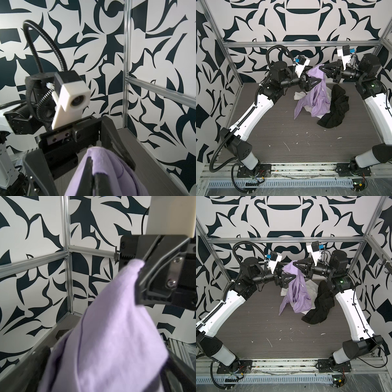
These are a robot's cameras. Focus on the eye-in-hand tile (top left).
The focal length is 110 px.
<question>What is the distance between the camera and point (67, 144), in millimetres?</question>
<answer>Roughly 174 millimetres from the viewpoint.</answer>
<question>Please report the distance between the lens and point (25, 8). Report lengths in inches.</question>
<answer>That's 21 inches.</answer>
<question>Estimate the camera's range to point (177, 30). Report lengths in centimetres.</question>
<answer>It's roughly 45 centimetres from the lens.</answer>
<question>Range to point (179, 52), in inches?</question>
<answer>Maybe 18 inches.</answer>
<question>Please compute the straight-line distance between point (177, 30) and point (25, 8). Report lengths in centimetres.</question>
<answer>Estimated: 71 centimetres.</answer>
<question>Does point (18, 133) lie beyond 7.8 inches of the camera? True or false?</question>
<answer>True.</answer>
